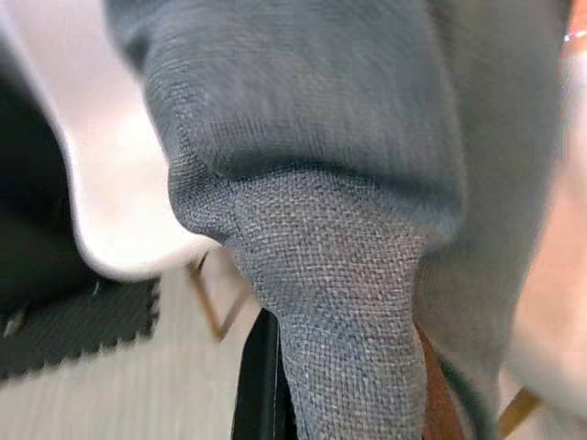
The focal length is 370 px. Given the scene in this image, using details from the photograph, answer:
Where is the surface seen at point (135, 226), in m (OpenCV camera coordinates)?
(-0.269, 0.020, 0.632)

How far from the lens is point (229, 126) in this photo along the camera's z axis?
0.219 feet

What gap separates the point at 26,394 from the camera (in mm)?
931

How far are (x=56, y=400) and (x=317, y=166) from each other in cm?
111.6

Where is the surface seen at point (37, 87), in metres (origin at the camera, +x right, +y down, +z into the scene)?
(-0.466, -0.232, 0.675)

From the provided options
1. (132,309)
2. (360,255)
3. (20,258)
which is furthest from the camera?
(132,309)

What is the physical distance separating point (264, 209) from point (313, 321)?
2.1 centimetres

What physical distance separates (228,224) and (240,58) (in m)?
0.031

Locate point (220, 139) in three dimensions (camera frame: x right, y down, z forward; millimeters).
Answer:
(-13, -14, 68)

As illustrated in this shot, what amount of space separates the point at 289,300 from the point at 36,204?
3.177ft

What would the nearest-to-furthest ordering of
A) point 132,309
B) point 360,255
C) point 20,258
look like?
point 360,255, point 20,258, point 132,309

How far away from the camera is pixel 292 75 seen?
66mm

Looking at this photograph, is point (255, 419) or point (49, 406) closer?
point (255, 419)

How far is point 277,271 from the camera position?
65 millimetres

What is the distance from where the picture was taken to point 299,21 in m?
0.068

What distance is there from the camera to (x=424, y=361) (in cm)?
6.1

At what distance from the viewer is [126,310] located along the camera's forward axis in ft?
3.272

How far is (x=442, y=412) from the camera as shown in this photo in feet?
0.199

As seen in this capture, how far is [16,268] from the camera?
2.845 ft

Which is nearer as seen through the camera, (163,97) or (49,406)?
(163,97)

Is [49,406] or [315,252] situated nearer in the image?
[315,252]

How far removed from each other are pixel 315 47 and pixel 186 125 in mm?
28
